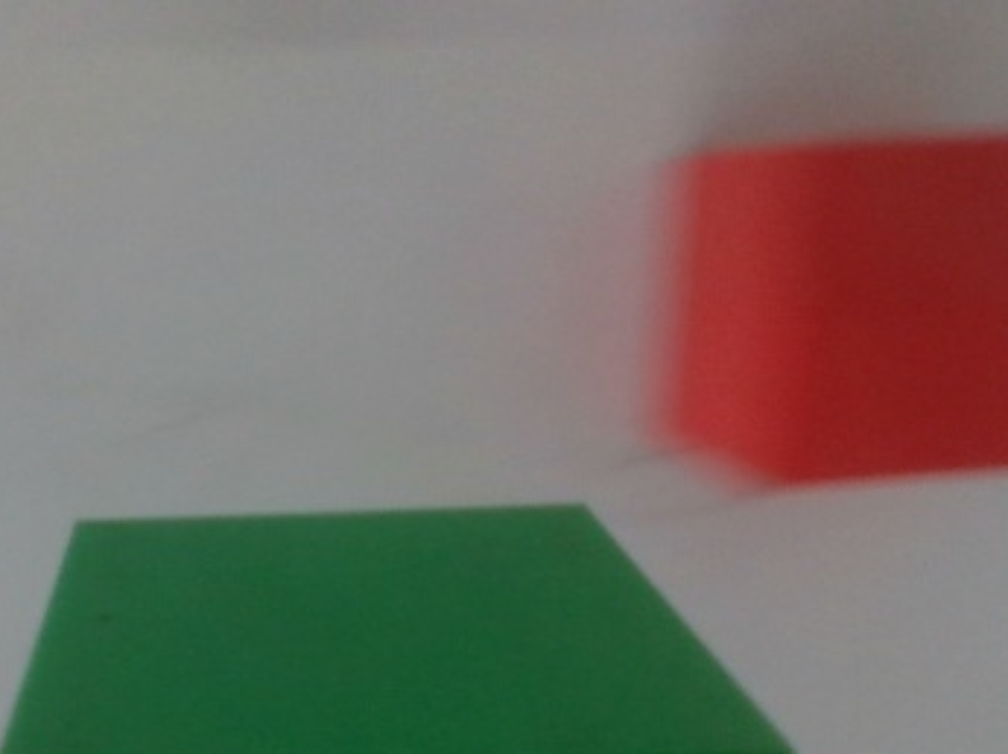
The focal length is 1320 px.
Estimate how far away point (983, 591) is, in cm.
25.9
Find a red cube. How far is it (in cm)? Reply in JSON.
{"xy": [880, 258], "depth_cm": 18.8}
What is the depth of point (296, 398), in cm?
23.3
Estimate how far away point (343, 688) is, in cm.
9.3
